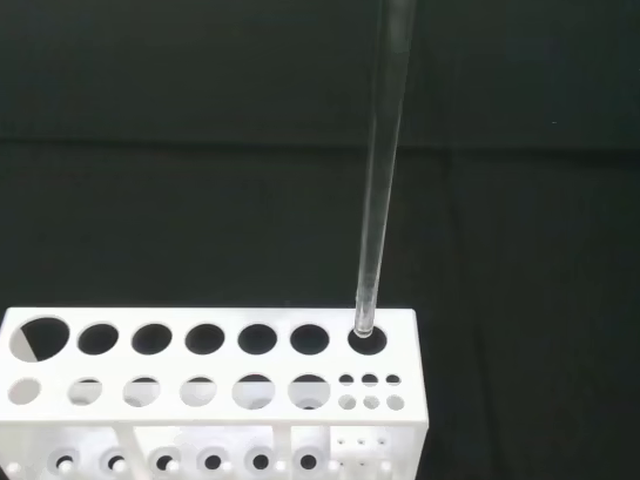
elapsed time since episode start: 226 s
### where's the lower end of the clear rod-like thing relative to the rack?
at the rack's back-right hole

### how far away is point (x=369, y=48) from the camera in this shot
Somewhere near 751 millimetres.

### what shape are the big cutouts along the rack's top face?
round holes

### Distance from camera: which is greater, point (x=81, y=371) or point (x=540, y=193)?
Point (x=540, y=193) is deeper.

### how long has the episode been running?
226 s

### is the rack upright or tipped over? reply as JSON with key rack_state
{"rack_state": "upright"}

